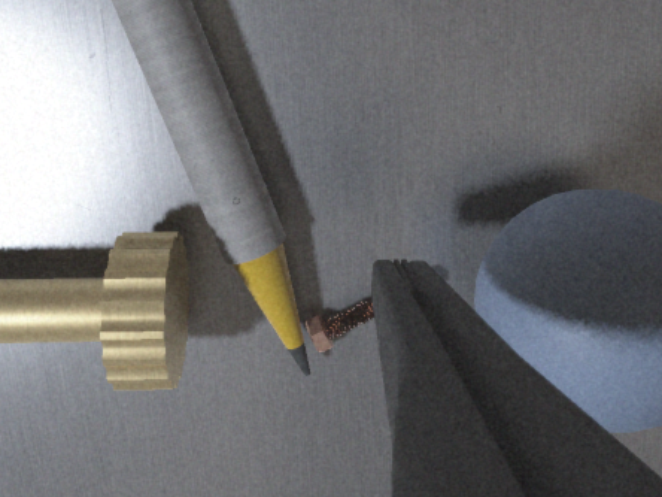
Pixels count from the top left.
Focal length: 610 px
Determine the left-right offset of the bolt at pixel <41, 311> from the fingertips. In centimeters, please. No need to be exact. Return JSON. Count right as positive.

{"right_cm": -8}

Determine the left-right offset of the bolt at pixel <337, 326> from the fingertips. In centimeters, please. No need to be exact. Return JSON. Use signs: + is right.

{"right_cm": -1}

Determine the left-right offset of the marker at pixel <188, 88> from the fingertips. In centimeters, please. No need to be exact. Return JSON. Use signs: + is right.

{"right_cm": -5}

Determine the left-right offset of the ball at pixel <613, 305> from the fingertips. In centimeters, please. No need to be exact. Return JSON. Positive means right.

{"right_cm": 4}

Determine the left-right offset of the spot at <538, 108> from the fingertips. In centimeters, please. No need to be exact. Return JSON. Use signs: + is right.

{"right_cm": 4}

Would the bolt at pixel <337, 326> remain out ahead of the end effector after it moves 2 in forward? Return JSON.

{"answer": false}

